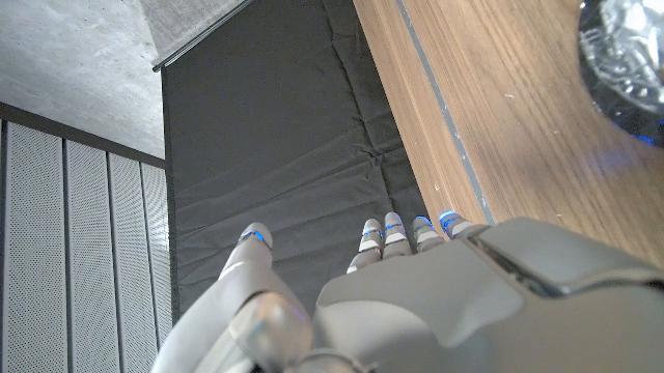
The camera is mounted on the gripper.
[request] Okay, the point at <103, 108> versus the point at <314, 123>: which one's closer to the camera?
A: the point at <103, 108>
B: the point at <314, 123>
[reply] B
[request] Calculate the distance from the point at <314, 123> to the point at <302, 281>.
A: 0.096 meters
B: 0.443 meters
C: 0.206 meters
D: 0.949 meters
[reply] B
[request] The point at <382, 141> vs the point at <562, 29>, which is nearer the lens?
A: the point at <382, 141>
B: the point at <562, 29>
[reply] B
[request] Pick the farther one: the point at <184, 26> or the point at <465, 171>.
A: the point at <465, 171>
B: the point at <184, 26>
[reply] B
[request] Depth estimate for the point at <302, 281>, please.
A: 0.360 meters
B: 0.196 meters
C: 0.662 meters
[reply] C
